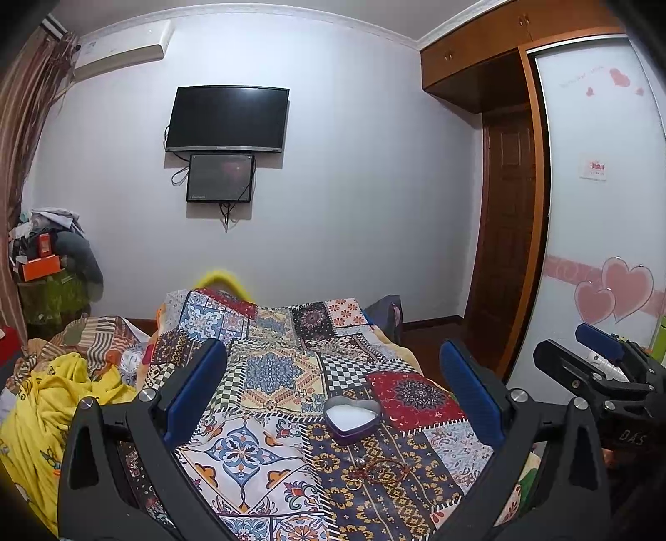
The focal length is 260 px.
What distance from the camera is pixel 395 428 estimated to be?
365 mm

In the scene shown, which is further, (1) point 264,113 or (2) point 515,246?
(2) point 515,246

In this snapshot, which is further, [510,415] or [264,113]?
[264,113]

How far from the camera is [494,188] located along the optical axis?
180.5 centimetres

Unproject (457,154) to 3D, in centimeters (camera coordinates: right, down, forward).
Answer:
(106.6, -98.4, 186.4)

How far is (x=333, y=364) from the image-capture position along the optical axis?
1.861 ft

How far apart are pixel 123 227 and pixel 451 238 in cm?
248.1

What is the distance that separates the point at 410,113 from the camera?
1.653 m

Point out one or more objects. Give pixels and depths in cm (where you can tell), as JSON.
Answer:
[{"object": "gold ring", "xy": [354, 485]}, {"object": "patchwork cloth", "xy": [258, 453], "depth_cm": 28.2}, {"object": "purple heart-shaped tin", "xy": [352, 418], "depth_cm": 37.8}, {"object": "dark red cord bracelet", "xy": [380, 470]}, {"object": "TV", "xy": [226, 119], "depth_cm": 123.1}]

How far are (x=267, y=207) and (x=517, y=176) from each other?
1.909 m

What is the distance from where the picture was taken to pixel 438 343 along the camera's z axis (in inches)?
74.63

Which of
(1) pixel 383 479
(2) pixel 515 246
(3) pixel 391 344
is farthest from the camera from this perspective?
(2) pixel 515 246

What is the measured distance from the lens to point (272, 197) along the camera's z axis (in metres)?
1.505

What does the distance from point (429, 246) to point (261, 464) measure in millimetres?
1964

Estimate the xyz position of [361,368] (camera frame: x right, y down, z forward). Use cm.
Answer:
(6.4, 23.6, 57.1)

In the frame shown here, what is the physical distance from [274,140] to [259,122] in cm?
15.6

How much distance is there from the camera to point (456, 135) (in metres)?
1.823

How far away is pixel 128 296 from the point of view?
1.305 meters
